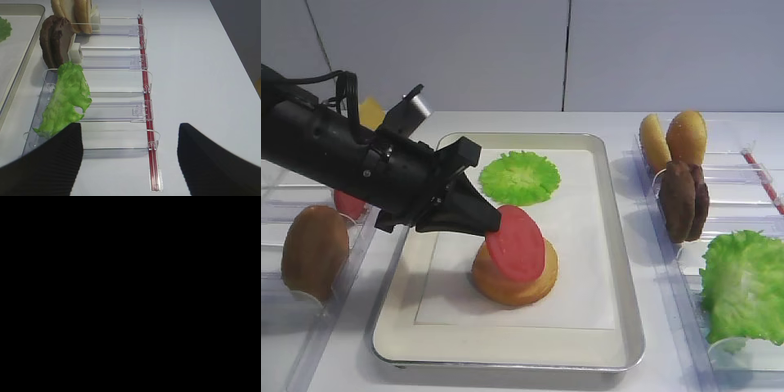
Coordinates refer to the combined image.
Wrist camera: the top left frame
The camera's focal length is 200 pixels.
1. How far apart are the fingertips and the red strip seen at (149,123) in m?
0.199 meters
